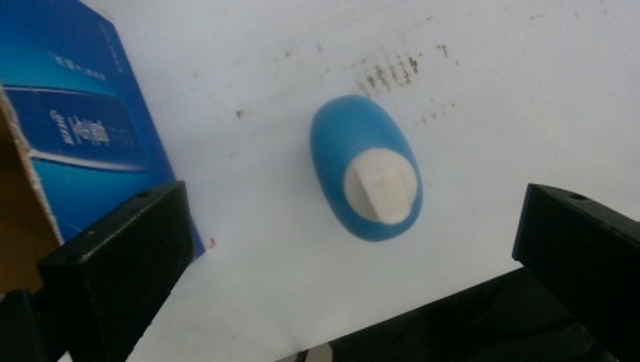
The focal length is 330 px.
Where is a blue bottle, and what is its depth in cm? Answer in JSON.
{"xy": [367, 172], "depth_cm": 14.2}
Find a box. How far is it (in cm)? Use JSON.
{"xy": [83, 154], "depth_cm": 21.1}
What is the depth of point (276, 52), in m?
0.324
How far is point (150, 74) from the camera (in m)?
0.325
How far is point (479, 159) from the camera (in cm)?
33.4
